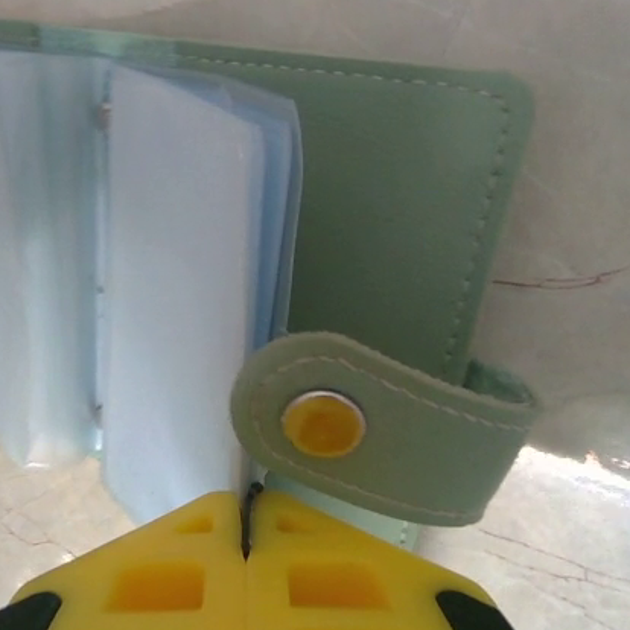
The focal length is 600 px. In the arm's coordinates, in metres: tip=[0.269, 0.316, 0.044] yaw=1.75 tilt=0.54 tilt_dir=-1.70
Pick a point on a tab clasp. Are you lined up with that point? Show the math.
Tab clasp: pixel (358, 428)
Spot straight below the gripper: (327, 431)
Gap right in the picture ~ 0.017 m
Gap up in the picture ~ 0.023 m
Picture right, in the arm's axes = (cos(yaw), sin(yaw)) = (cos(1.75), sin(1.75)) = (-0.178, 0.984)
Picture up, in the arm's axes = (-sin(yaw), cos(yaw)) = (-0.984, -0.178)
Move = gap right * picture right + gap up * picture up = 0.017 * (-0.178, 0.984) + 0.023 * (-0.984, -0.178) = (-0.026, 0.013) m
New position = tip + move = (0.269, 0.316) + (-0.026, 0.013) = (0.243, 0.329) m
Length of the move = sqrt((-0.026)**2 + 0.013**2) = 0.029 m
Lined up (within 0.02 m)? 0.029 >= 0.02, so no
